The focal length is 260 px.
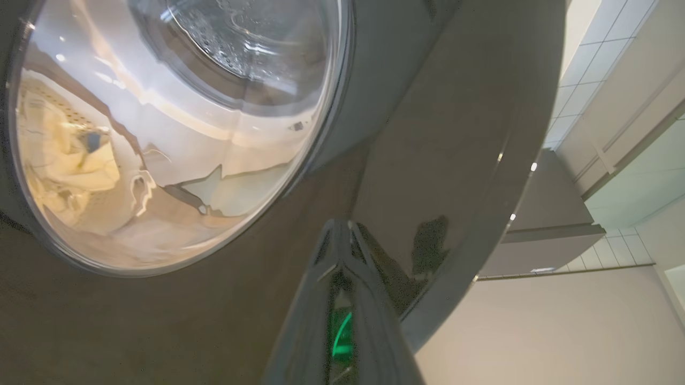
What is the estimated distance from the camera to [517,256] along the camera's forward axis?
99.5 centimetres

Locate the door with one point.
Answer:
(455, 133)

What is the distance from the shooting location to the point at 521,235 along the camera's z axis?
930 millimetres

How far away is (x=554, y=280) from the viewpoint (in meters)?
1.13

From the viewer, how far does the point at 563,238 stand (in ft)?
3.04

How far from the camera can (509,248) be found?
942mm

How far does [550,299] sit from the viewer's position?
1106 millimetres

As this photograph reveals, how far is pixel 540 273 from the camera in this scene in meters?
1.13

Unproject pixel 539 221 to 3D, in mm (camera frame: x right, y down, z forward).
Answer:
(735, 72, 968)

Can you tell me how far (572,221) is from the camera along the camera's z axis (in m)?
0.96

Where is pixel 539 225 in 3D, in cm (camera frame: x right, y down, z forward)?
(72.6, 8.9, 95.5)
